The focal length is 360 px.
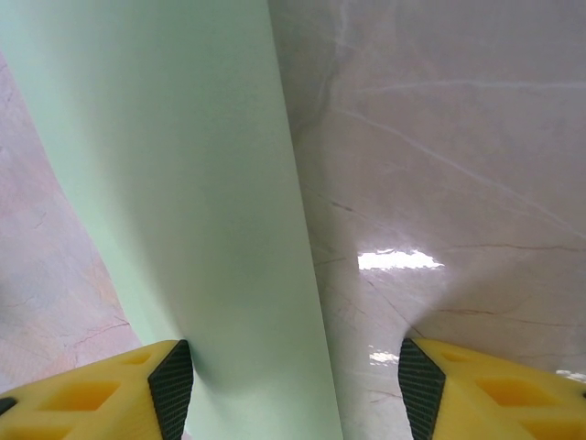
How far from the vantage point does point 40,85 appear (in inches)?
3.99

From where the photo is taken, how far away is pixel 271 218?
8.8 centimetres

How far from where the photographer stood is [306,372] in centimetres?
10.7

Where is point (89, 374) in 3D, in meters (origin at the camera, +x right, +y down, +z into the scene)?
(-0.040, 0.031, 0.071)

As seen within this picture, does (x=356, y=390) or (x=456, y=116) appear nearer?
(x=456, y=116)

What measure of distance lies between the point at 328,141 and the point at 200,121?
0.098 feet

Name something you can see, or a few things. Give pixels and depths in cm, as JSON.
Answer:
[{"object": "sheet", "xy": [183, 183], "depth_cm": 9.2}]

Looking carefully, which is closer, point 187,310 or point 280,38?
point 280,38

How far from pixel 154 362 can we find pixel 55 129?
0.257ft

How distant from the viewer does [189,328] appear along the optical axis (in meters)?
0.109

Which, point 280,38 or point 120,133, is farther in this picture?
point 120,133

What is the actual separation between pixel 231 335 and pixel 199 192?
0.042 m

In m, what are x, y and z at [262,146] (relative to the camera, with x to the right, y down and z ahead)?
(-0.006, -0.017, 0.080)

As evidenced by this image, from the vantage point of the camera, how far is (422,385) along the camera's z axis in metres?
0.078

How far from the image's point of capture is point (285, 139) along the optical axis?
0.256 feet

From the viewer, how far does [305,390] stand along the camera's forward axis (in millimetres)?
109

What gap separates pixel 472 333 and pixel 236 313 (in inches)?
2.33

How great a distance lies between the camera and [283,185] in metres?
0.083
